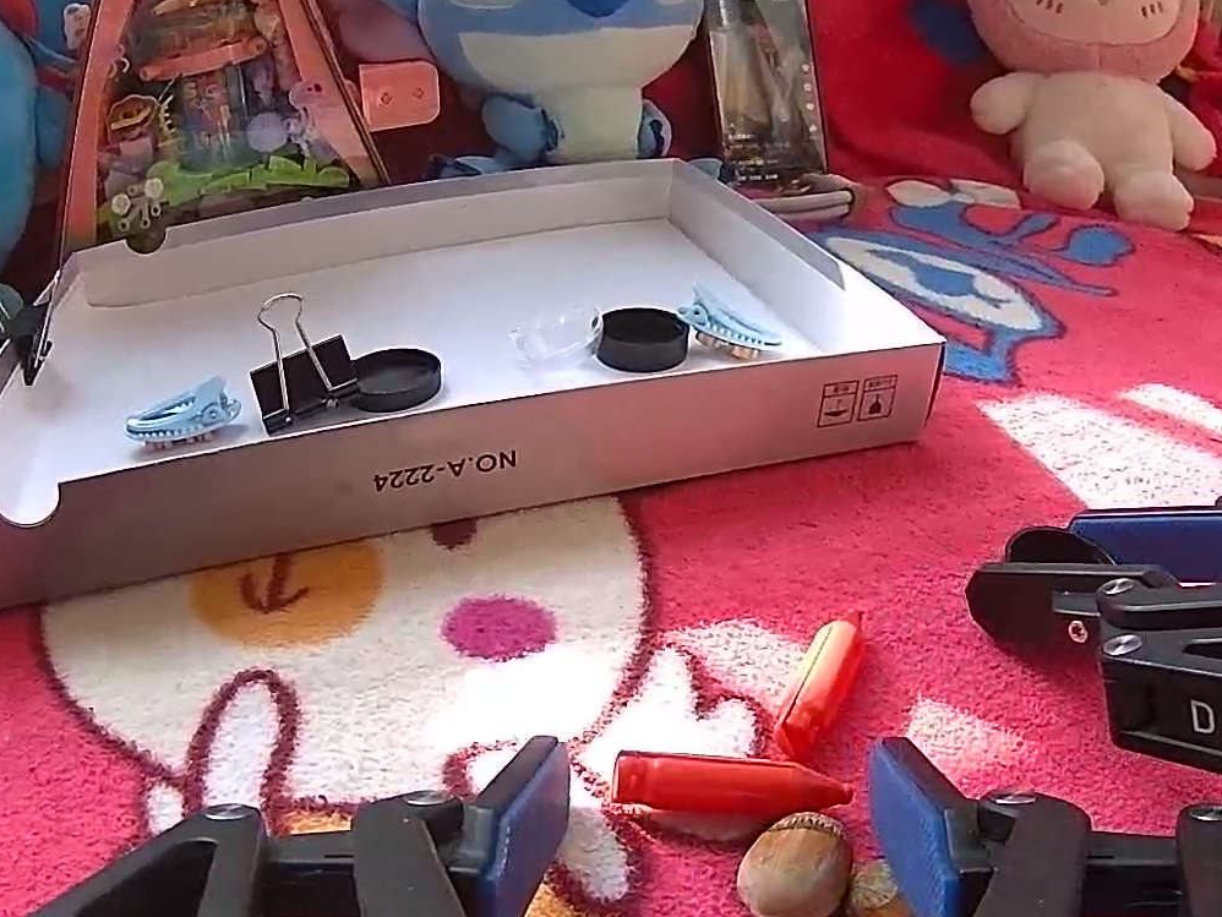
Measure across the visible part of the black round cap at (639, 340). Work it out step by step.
Physical size ≈ 3.1 cm
Edges: (598, 340), (688, 340)
Size in pixels = 688 - 598 = 90 px
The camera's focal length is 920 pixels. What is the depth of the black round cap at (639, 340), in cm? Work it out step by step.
Distance = focal length × physical size / size in pixels = 920 × 3.1 / 90 = 31.7 cm
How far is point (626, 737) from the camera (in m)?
0.185
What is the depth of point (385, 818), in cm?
9.5
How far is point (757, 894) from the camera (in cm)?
14.6
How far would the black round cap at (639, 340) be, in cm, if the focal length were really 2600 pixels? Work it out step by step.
Distance = focal length × physical size / size in pixels = 2600 × 3.1 / 90 = 89.6 cm
